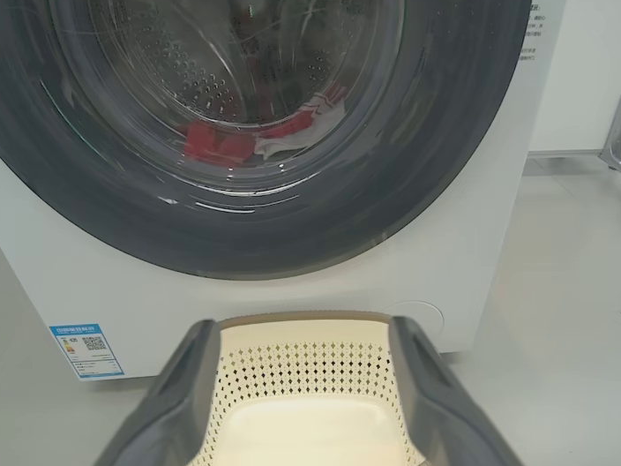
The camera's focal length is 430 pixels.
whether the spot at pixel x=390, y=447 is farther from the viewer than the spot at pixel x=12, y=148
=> Yep
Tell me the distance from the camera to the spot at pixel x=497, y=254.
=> About 20.5 inches.
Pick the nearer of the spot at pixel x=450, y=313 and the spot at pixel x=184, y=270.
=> Going with the spot at pixel x=184, y=270.
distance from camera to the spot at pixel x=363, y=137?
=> 16.8 inches from the camera.
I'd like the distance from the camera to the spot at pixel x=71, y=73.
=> Roughly 15.5 inches from the viewpoint.
